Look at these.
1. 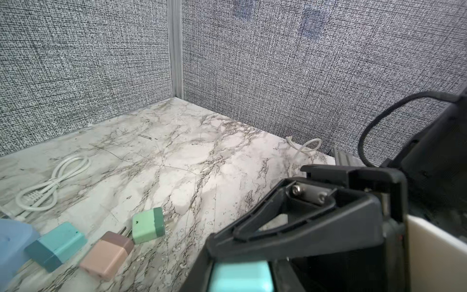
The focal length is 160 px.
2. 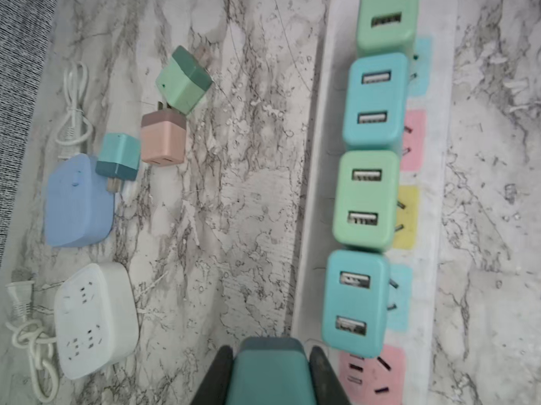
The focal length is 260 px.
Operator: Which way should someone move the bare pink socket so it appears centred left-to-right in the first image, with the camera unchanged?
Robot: Right
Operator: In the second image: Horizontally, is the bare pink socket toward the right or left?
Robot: Right
